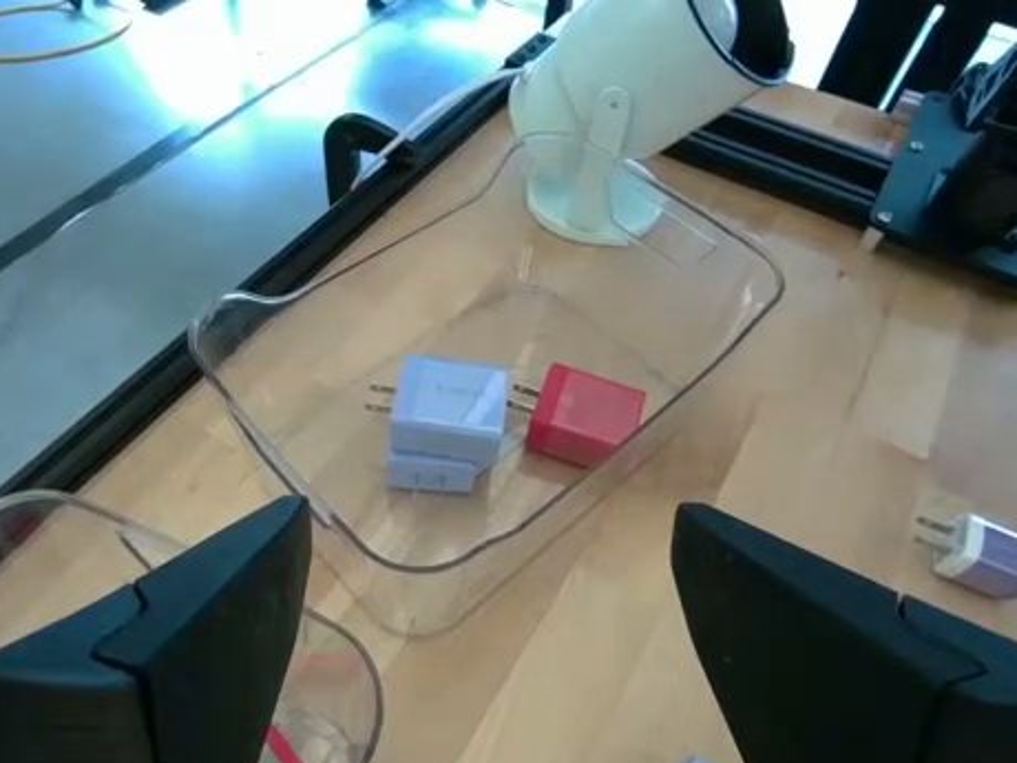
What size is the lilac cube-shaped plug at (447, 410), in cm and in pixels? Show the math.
True size ≈ 5.5 cm
Endpoints: (395, 402), (504, 420)
Size in the image = √((504 - 395)² + (420 - 402)²) = 110 px
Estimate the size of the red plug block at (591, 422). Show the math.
True size ≈ 5.2 cm
Endpoints: (538, 404), (630, 435)
Size in the image = √((630 - 538)² + (435 - 404)²) = 97 px
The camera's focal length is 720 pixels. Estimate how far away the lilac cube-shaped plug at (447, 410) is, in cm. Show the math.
Depth = focal length · true size / size in the image = 720 · 5.5 / 110 = 36.0 cm
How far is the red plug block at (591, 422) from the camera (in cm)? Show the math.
Depth = focal length · true size / size in the image = 720 · 5.2 / 97 = 38.6 cm
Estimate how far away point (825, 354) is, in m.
0.457
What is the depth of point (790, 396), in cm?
43.6
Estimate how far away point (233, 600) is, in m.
0.076
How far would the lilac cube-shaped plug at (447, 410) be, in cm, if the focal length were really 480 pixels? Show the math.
Depth = focal length · true size / size in the image = 480 · 5.5 / 110 = 24.0 cm
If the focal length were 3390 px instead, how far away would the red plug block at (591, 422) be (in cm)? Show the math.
Depth = focal length · true size / size in the image = 3390 · 5.2 / 97 = 181.7 cm
